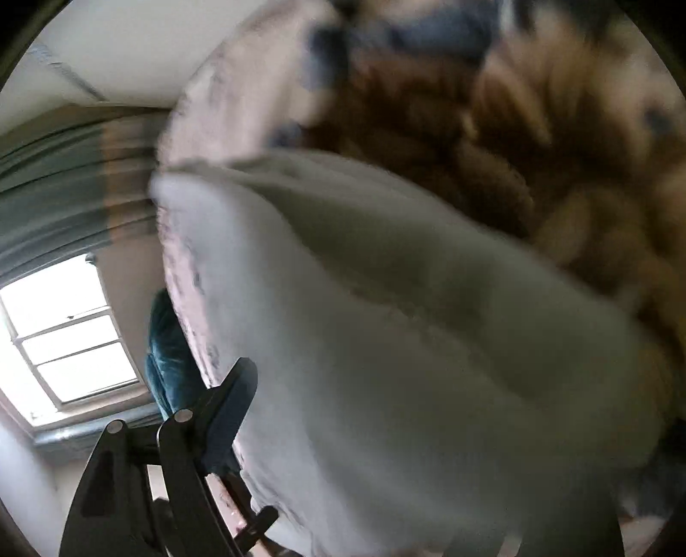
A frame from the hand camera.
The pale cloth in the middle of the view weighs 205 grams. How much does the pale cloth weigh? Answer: The pale cloth weighs 205 grams.
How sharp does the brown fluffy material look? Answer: It's quite blurry.
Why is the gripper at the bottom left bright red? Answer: It isn't red; it's black.
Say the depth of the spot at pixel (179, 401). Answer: 0.89 m
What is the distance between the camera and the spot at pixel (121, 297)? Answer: 1.38 m
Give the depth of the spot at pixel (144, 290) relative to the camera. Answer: 1.50 m
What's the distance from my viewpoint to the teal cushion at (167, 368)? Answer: 0.98 m
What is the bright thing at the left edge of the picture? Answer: It's a window with daylight coming through it.
